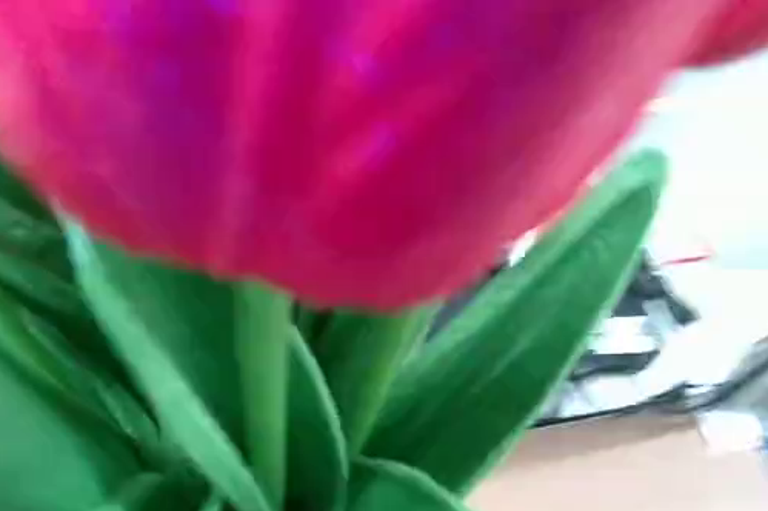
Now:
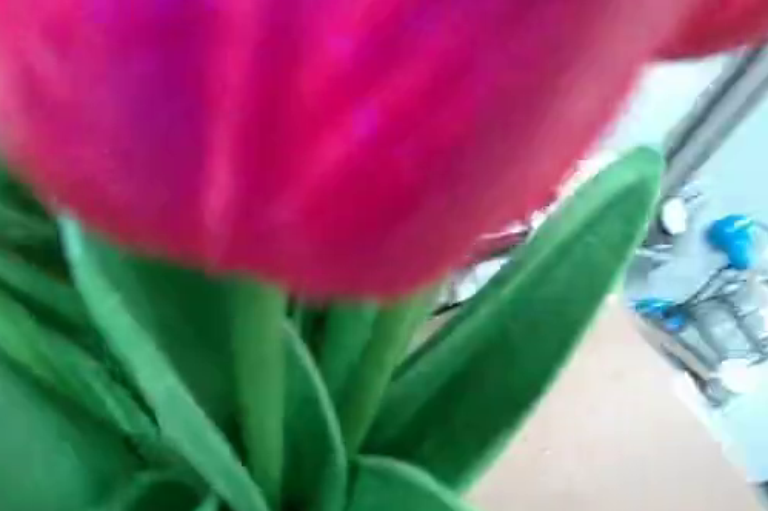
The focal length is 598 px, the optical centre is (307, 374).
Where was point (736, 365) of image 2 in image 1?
out of view
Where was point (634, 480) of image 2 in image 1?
out of view
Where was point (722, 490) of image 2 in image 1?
out of view
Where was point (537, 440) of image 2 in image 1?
out of view
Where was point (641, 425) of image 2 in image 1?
out of view
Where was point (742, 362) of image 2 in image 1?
out of view
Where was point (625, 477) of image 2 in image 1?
out of view
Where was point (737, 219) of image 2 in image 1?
out of view
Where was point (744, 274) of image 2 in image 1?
out of view
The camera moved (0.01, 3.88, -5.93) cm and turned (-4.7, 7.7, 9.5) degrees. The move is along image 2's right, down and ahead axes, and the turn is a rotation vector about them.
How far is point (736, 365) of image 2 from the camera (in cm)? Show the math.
Same point in image 1: out of view, so can't triangulate
Depth by eye ~ 184.0 cm
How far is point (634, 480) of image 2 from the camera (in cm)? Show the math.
Same point in image 1: out of view, so can't triangulate
Depth by eye ~ 74.1 cm
